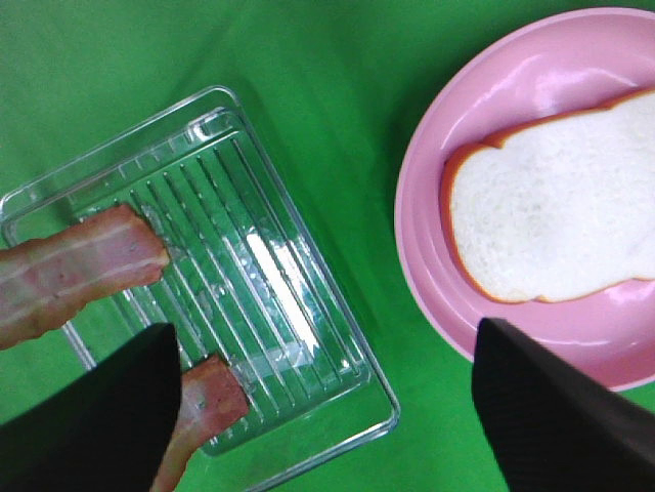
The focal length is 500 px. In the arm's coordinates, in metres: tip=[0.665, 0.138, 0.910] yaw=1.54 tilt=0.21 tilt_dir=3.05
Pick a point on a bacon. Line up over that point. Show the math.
Bacon: pixel (110, 253)
Where the gripper would land: (315, 228)
Offset right in the picture: about -0.121 m
Offset up in the picture: about -0.017 m
Picture right, in the arm's axes = (cos(yaw), sin(yaw)) = (cos(1.54), sin(1.54)) = (0.031, 1.000)
Picture up, in the arm's axes = (-sin(yaw), cos(yaw)) = (-1.000, 0.031)
Move = offset right * picture right + offset up * picture up = -0.121 * (0.031, 1.000) + (-0.017) * (-1.000, 0.031) = (0.013, -0.122) m
Target = tip + move = (0.665, 0.138) + (0.013, -0.122) = (0.678, 0.016) m
Distance to move = sqrt(0.013^2 + (-0.122)^2) = 0.123 m
Lined up to begin with (within 0.02 m)? 0.123 >= 0.02, so no
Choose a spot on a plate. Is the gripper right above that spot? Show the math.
Plate: pixel (578, 58)
Where the gripper would land: (315, 228)
Offset right in the picture: about 0.141 m
Offset up in the picture: about 0.097 m
Picture right, in the arm's axes = (cos(yaw), sin(yaw)) = (cos(1.54), sin(1.54)) = (0.031, 1.000)
Picture up, in the arm's axes = (-sin(yaw), cos(yaw)) = (-1.000, 0.031)
Move = offset right * picture right + offset up * picture up = 0.141 * (0.031, 1.000) + 0.097 * (-1.000, 0.031) = (-0.093, 0.144) m
Target = tip + move = (0.665, 0.138) + (-0.093, 0.144) = (0.572, 0.282) m
Distance to move = sqrt((-0.093)^2 + 0.144^2) = 0.171 m
Lined up (within 0.02 m)? 0.171 >= 0.02, so no
